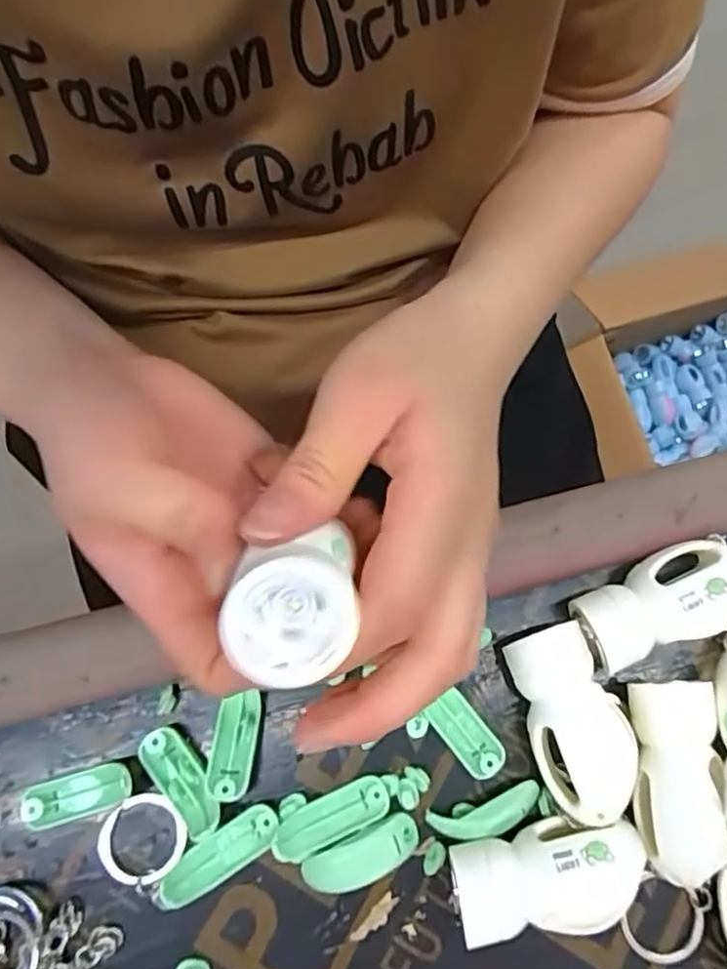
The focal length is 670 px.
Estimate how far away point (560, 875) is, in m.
0.22
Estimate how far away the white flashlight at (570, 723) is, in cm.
24.4
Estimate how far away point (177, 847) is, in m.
0.23
